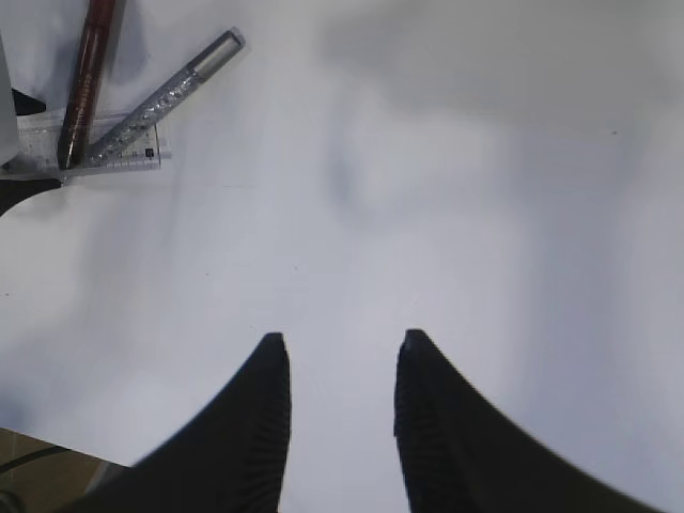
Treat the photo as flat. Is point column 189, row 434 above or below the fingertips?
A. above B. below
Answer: B.
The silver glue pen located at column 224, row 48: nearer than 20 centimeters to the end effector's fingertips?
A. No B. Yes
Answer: A.
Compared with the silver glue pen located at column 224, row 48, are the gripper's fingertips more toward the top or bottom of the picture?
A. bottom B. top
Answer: A.
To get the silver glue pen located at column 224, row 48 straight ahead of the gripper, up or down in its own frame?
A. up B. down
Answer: A.
